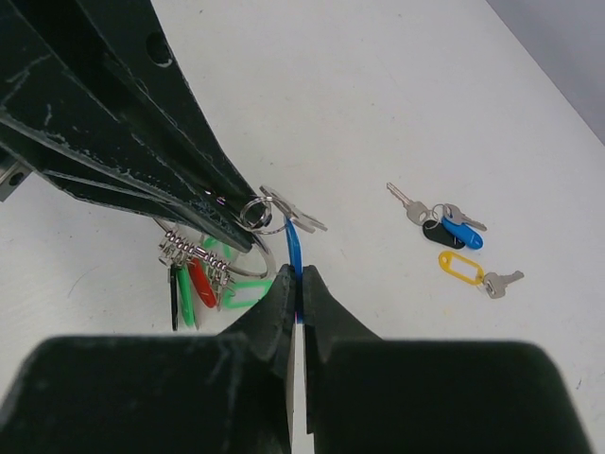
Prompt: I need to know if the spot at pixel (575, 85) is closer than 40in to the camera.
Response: yep

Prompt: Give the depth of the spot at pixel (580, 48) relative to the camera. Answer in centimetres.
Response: In this image, the depth of the spot at pixel (580, 48) is roughly 49.9cm.

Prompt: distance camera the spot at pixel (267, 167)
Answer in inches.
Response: The distance between the lens and the spot at pixel (267, 167) is 13.4in.

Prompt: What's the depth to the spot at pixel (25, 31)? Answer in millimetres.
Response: The range from the camera to the spot at pixel (25, 31) is 77mm.

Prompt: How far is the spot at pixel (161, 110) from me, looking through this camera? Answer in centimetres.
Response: The depth of the spot at pixel (161, 110) is 11.0cm.

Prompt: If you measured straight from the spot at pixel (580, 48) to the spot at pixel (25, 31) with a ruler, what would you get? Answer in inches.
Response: The estimated distance from the spot at pixel (25, 31) to the spot at pixel (580, 48) is 25.3in.

